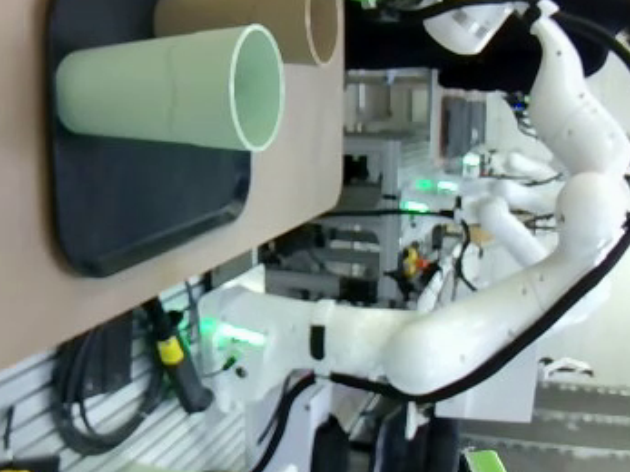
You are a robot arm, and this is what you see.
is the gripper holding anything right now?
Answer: No, nothing that can be seen
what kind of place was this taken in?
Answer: A robotics lab or workshop
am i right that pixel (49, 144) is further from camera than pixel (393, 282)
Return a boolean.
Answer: false
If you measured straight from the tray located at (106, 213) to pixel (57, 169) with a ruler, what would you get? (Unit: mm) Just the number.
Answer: 82
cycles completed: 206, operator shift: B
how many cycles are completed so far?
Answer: 206 cycles have been completed.
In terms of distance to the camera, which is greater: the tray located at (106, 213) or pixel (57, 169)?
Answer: tray located at (106, 213)
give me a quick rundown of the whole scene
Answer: The image looks rotated sideways, with a pale green cup and a tan cup at a dark tray on a light tan tabletop. Beyond the table there are white robot arms with black cables and glowing green lights. More equipment and shelving fill the background.
